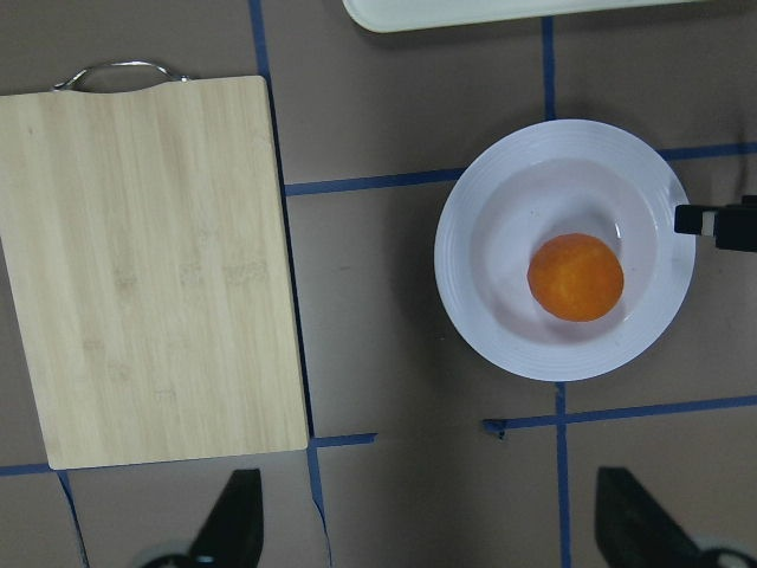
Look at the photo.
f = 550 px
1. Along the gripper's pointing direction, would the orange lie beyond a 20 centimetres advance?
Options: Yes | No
Yes
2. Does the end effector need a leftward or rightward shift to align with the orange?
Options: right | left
right
